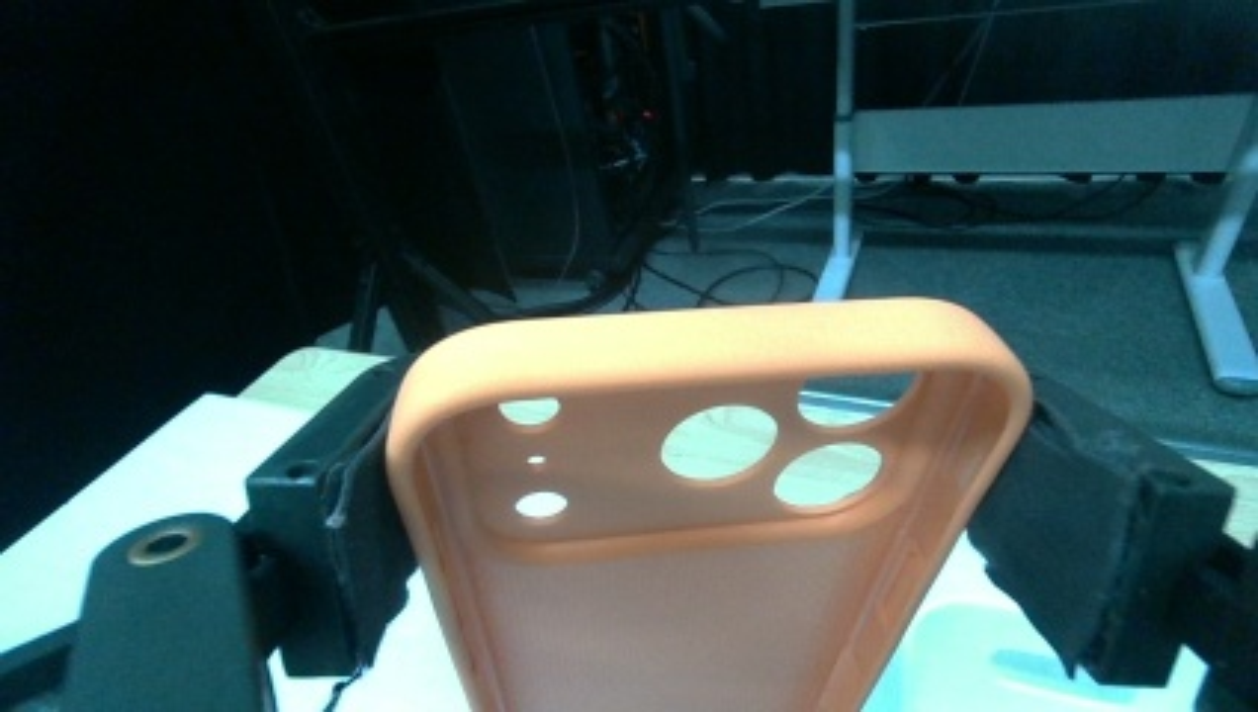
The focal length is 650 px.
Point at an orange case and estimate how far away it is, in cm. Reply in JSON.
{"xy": [686, 597], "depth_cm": 9.5}
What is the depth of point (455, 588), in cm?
8.3
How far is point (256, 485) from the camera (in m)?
0.064
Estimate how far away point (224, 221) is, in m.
1.221
